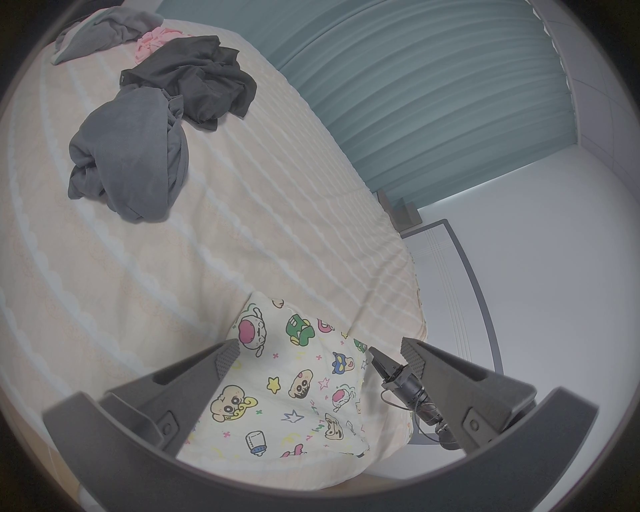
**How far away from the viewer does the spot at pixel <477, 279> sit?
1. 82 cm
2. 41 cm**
1.

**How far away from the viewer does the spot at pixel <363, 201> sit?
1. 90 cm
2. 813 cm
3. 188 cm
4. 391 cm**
1.

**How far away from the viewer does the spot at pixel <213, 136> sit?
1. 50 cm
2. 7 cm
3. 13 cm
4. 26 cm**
4.

